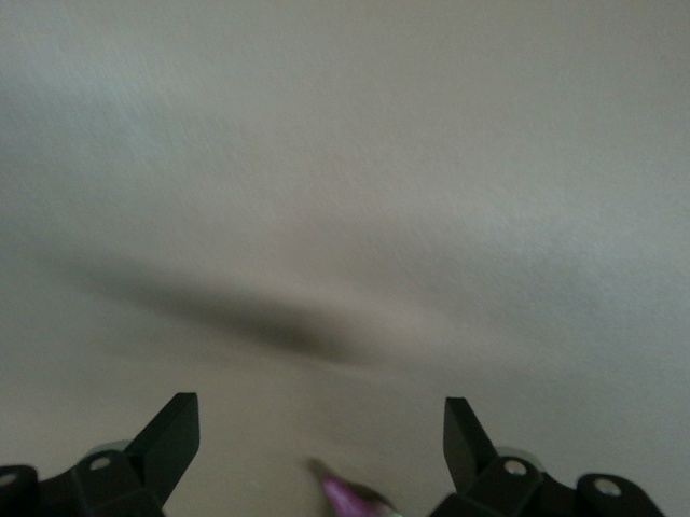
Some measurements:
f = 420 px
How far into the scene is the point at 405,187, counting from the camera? ~19.2 centimeters.
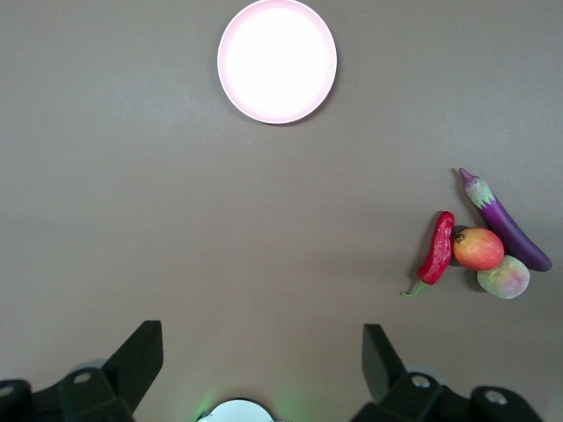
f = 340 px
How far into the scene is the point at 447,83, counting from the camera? ~58.1 centimeters.
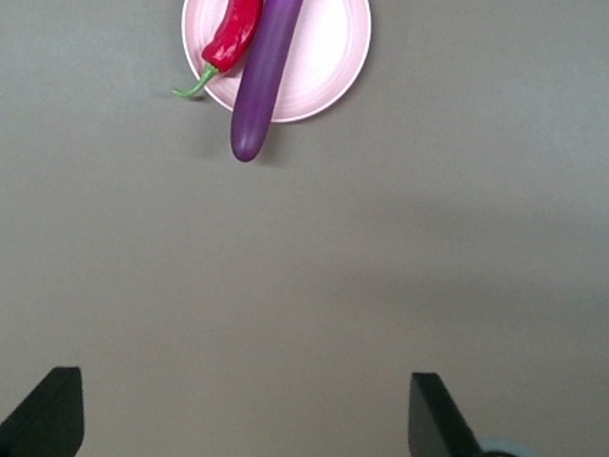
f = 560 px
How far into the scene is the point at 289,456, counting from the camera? ~68.6 centimeters.
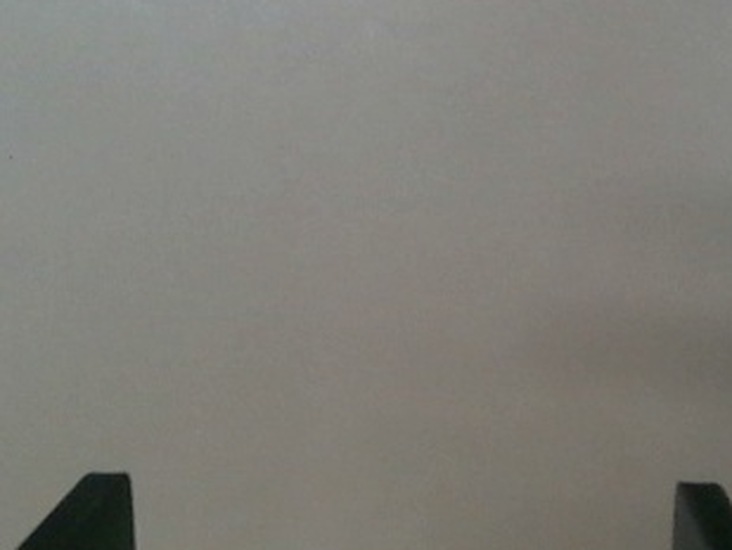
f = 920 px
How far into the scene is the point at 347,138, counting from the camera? ~62.2 centimeters.
